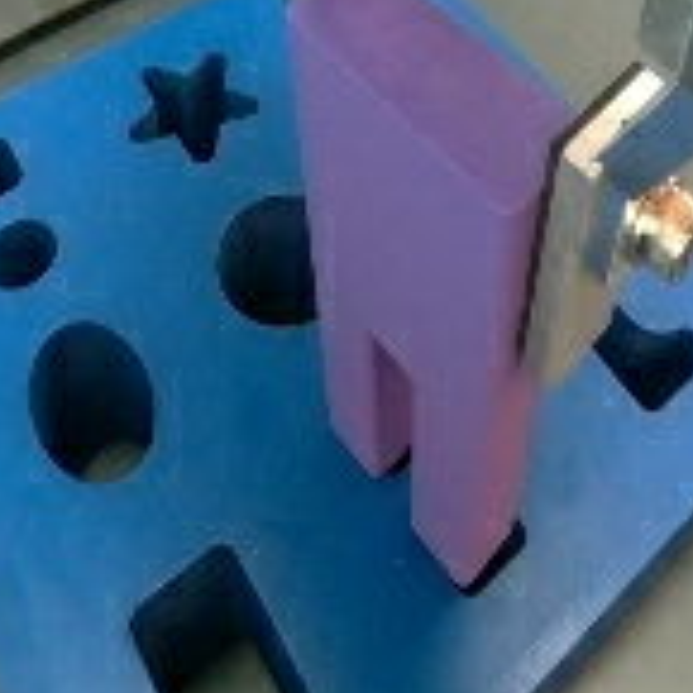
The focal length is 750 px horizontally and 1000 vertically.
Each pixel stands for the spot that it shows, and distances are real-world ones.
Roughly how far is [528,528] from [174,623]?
0.097 m

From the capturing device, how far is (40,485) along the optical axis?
20.3 cm

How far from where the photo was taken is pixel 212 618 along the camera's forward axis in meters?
0.217

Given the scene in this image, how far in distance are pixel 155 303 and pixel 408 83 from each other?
0.125 metres

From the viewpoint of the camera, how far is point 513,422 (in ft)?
0.520

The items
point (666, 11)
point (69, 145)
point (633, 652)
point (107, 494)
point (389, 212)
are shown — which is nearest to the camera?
point (666, 11)

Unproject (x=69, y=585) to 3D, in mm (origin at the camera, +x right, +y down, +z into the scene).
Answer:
(-69, 45, 189)

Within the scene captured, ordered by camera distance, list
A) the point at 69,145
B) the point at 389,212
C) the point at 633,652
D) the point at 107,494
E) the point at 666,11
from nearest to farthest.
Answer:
the point at 666,11 → the point at 389,212 → the point at 107,494 → the point at 633,652 → the point at 69,145

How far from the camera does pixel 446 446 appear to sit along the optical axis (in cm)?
16.5

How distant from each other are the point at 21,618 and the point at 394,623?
0.091 metres

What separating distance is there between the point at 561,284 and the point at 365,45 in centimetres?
4.8

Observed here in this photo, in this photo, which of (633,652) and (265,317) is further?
(265,317)

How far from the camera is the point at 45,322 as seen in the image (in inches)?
8.96

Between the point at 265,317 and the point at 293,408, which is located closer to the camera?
the point at 293,408

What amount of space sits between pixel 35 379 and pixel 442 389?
0.128 meters

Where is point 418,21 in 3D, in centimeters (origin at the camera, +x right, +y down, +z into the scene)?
(1.3, -4.4, 13.7)

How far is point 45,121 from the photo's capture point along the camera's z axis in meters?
0.269

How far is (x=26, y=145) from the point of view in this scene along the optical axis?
0.263m

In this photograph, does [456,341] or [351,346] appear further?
[351,346]

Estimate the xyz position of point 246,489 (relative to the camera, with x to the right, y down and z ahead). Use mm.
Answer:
(-27, 29, 202)

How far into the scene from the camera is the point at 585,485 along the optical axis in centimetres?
20.3

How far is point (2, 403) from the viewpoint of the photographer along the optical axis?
0.214 m
